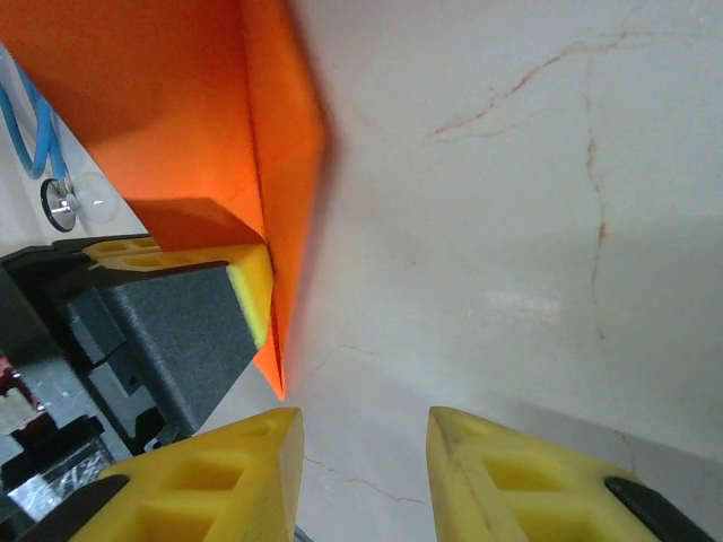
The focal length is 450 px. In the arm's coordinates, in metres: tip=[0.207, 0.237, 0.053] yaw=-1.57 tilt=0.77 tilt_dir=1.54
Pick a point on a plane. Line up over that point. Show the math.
Plane: pixel (203, 102)
Where the gripper would land: (475, 344)
Error right in the picture: about -0.084 m
Error up in the picture: about 0.059 m
Picture right, in the arm's axes = (cos(yaw), sin(yaw)) = (cos(-1.57), sin(-1.57)) = (0.001, -1.000)
Picture up, in the arm's axes = (-sin(yaw), cos(yaw)) = (1.000, 0.001)
Move = error right * picture right + error up * picture up = -0.084 * (0.001, -1.000) + 0.059 * (1.000, 0.001) = (0.059, 0.084) m
New position = tip + move = (0.207, 0.237) + (0.059, 0.084) = (0.266, 0.321) m
Distance to move = sqrt(0.059^2 + 0.084^2) = 0.103 m
Lined up already (within 0.02 m)? 0.103 >= 0.02, so no
